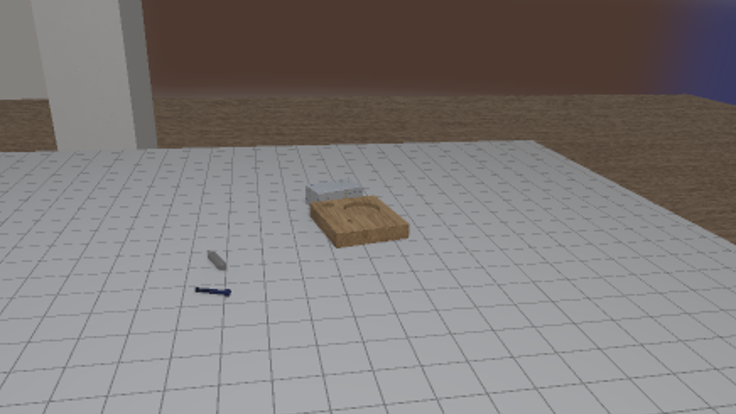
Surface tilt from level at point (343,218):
5 degrees
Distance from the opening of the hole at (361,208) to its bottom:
6 millimetres
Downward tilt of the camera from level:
21 degrees
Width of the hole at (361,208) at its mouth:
47 millimetres
